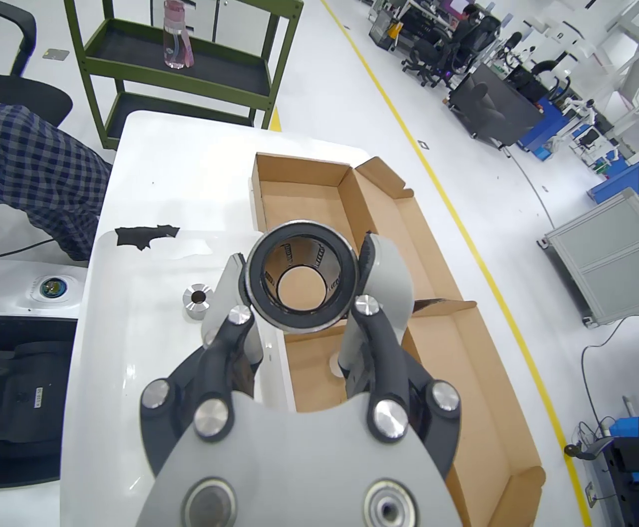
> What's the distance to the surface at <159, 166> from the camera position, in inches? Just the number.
17.3
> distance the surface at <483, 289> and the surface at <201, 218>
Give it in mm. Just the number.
1715
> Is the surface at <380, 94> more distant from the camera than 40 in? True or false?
True.
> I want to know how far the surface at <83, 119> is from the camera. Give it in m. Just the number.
1.061
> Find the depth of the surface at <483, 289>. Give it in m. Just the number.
1.491
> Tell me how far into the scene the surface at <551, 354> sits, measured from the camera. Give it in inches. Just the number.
56.4
